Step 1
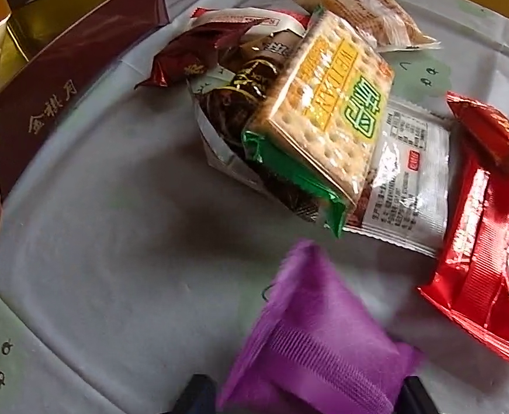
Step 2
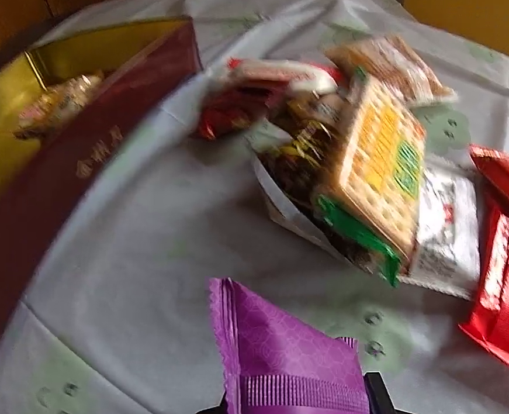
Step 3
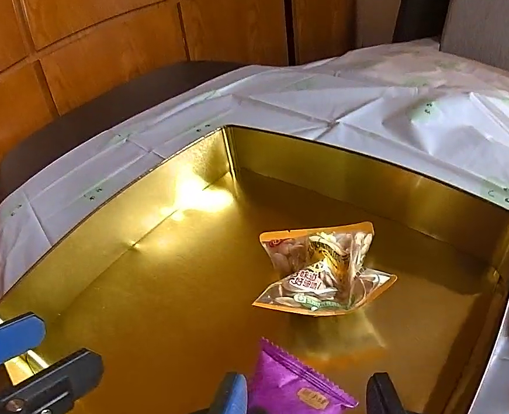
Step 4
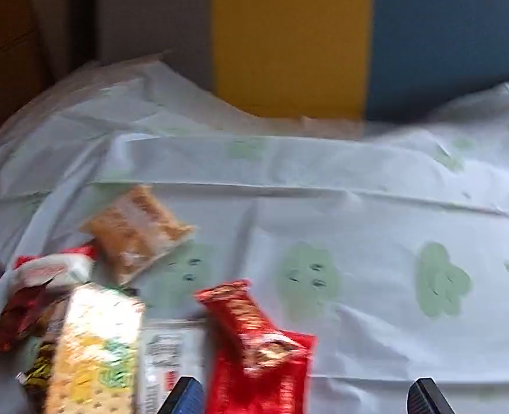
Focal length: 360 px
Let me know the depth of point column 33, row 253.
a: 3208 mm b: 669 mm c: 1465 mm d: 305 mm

d: 305 mm

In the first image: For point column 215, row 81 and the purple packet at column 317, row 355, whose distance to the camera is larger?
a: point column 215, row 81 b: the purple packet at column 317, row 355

a: point column 215, row 81

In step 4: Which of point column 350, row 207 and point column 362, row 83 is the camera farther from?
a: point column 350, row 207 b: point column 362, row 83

b: point column 362, row 83

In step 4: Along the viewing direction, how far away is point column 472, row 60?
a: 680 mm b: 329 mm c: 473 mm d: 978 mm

a: 680 mm

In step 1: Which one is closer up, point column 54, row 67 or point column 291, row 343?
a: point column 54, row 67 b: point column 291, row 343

b: point column 291, row 343

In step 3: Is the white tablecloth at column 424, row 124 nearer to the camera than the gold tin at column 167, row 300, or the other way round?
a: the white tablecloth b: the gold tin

b: the gold tin

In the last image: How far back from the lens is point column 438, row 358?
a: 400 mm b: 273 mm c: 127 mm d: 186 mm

d: 186 mm

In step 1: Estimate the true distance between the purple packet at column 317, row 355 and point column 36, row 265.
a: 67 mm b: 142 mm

b: 142 mm

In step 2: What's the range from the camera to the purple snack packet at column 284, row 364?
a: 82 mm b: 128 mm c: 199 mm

a: 82 mm

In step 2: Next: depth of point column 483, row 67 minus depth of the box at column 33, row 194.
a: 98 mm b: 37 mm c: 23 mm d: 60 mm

a: 98 mm

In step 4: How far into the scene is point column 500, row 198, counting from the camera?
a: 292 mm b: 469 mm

a: 292 mm

